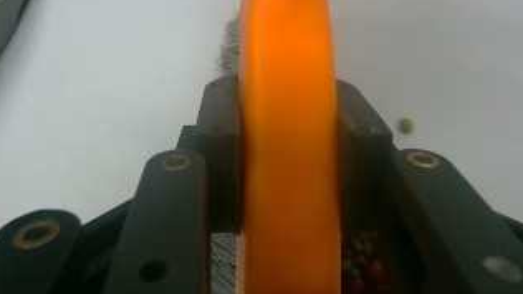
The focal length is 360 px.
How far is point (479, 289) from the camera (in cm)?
4.4
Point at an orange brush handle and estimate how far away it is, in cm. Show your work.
Position in the image: (288, 246)
Edges: (243, 110), (335, 111)
Size in the image = sqrt((335 - 243)^2 + (111 - 110)^2) = 92 px
Actual size ≈ 2.2 cm
Depth = focal length * actual size / size in the image = 360 * 2.2 / 92 = 8.6 cm
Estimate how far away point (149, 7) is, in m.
0.172
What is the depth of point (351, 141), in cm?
7.7
